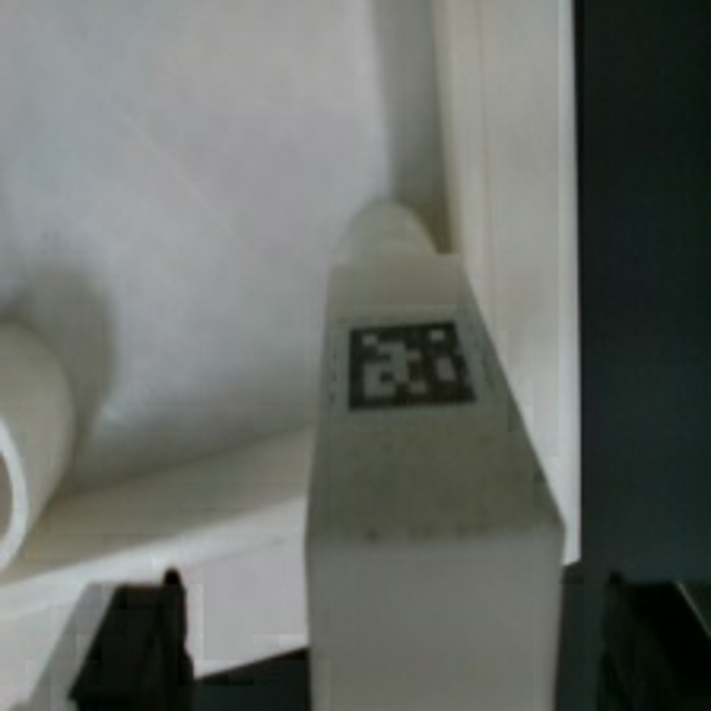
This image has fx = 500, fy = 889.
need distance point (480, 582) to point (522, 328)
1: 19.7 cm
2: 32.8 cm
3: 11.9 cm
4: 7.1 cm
4
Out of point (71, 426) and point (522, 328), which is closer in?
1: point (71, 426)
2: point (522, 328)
2
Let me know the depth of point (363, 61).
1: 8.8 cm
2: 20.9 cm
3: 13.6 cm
3
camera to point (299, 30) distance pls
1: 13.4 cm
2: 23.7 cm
1
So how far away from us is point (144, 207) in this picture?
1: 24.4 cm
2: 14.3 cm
2
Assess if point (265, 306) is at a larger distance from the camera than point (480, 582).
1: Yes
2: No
1
